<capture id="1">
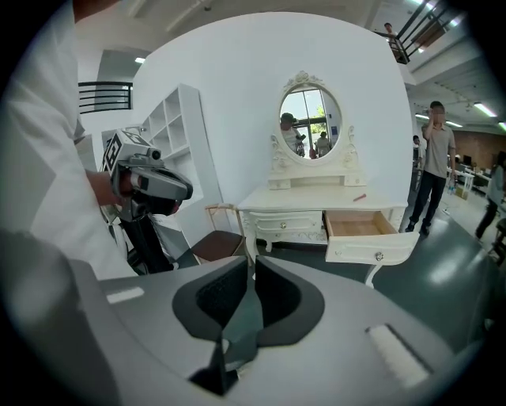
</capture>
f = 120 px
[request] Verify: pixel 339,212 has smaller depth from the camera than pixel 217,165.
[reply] Yes.
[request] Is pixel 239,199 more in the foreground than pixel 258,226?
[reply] No.
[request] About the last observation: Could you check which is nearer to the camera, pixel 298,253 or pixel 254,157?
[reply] Pixel 254,157.
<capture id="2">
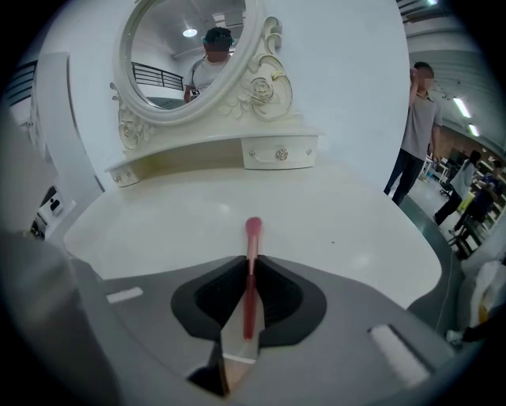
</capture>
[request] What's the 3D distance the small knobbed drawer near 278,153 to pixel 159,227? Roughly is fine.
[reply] Roughly 0.28 m.
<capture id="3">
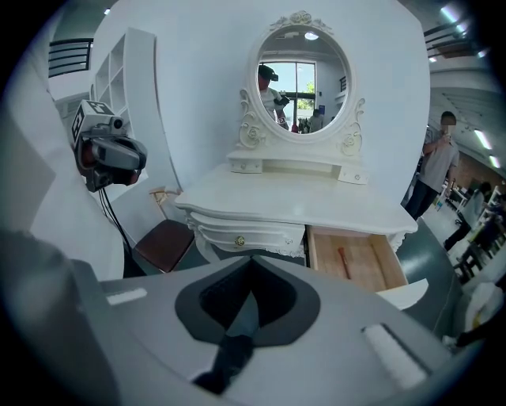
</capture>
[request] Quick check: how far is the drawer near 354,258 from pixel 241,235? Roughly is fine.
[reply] Roughly 0.42 m.
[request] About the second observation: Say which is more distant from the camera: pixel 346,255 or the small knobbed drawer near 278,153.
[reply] The small knobbed drawer near 278,153.
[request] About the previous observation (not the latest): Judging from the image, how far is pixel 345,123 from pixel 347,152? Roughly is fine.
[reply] Roughly 0.11 m.
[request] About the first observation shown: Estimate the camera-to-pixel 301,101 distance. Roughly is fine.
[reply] Roughly 0.72 m.
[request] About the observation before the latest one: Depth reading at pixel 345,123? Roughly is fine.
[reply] Roughly 0.30 m.
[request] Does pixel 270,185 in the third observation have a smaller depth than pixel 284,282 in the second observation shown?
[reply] No.
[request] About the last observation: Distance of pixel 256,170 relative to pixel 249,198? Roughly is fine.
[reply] Roughly 0.22 m.
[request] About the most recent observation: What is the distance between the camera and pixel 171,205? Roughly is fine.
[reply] Roughly 0.94 m.
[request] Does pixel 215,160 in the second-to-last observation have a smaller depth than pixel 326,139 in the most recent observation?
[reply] Yes.
